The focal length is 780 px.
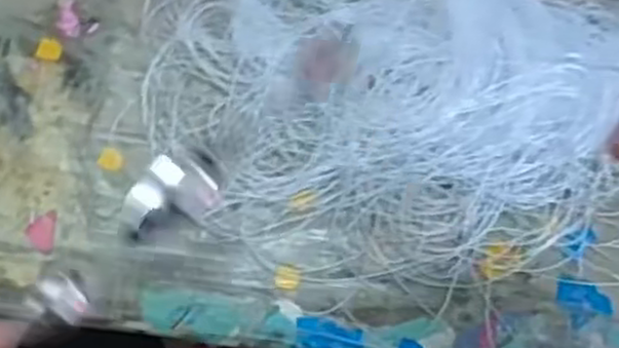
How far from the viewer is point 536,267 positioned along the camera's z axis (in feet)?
1.279

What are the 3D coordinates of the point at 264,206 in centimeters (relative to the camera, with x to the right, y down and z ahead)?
(-2.1, 1.6, 36.7)

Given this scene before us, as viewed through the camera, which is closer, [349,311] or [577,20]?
[349,311]

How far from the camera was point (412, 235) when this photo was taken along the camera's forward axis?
0.378 meters

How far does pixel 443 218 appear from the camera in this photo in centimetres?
38.2

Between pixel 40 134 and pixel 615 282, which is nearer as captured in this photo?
pixel 40 134

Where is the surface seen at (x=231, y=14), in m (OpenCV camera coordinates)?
(-0.039, -0.078, 0.387)

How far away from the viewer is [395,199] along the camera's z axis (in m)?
0.377

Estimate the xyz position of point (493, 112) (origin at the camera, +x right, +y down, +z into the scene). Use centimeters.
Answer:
(8.5, -2.9, 38.7)

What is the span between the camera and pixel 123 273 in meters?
0.350

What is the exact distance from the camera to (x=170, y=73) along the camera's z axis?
1.230ft

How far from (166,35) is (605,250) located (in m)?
0.236

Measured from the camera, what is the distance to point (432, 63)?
388 millimetres

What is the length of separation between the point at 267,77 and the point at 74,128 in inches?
3.78

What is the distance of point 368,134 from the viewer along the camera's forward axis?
0.379 meters

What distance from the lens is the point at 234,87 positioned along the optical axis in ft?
1.238

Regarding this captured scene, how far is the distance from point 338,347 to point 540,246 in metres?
0.109

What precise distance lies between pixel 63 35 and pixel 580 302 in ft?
0.911

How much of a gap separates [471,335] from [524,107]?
0.110 meters

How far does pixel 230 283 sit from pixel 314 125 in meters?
0.086
